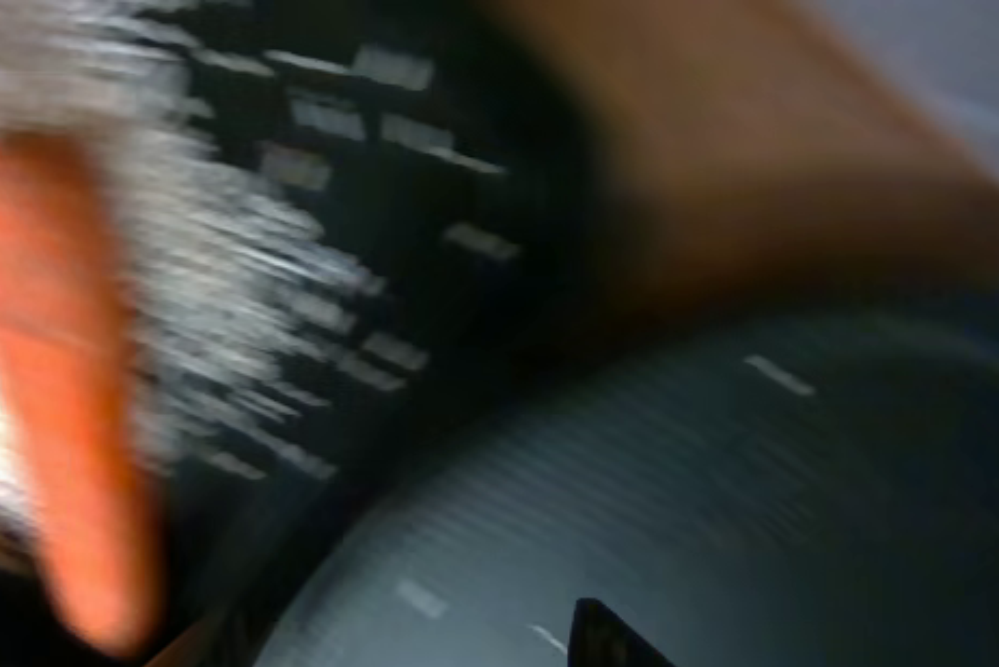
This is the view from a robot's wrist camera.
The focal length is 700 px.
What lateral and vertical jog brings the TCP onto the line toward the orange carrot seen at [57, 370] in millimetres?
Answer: 67 mm to the left and 17 mm up
